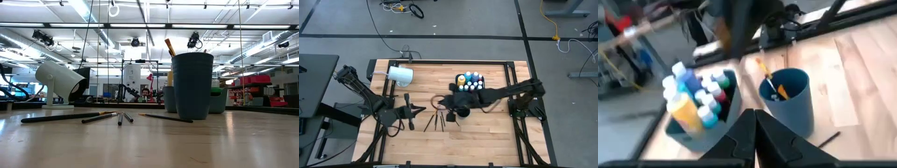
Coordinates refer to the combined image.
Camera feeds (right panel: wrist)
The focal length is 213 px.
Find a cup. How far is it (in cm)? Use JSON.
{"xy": [788, 103], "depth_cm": 33.5}
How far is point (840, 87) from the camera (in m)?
0.469
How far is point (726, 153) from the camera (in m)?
0.063
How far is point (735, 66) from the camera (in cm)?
72.4
